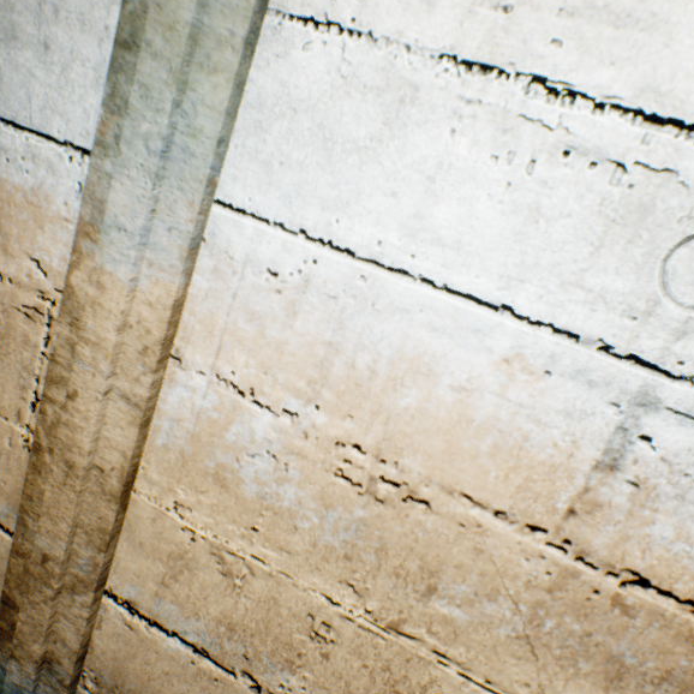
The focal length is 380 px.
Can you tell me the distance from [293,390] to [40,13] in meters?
0.92

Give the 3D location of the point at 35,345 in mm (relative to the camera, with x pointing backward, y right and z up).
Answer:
(-887, -737, 4)

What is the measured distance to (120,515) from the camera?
2.87 ft

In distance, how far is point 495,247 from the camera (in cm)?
64

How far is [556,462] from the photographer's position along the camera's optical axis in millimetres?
668

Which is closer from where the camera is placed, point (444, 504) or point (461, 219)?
point (461, 219)

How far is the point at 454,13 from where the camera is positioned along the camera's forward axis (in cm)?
61

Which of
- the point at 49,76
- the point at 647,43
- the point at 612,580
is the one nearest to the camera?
the point at 647,43

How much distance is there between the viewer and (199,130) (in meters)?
0.69

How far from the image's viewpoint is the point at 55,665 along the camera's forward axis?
0.97m

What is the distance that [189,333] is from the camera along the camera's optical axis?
0.79 metres

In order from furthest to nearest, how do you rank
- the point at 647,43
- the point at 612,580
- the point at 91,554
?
1. the point at 91,554
2. the point at 612,580
3. the point at 647,43

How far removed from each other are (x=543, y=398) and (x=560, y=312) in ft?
0.47

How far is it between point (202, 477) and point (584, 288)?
82 cm

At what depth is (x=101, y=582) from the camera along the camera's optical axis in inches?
35.9

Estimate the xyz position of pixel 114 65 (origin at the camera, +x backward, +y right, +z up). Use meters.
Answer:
(-0.71, -0.43, 0.52)

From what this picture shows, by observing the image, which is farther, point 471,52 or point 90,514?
point 90,514

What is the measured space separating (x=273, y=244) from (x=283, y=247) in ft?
0.07

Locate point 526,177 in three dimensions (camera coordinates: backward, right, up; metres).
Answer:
(-0.62, 0.28, 0.27)

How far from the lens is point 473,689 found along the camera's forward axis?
76 cm

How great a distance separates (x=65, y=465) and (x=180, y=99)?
0.80 meters

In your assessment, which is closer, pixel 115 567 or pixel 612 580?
pixel 612 580

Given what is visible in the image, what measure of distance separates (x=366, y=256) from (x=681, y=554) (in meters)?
0.72
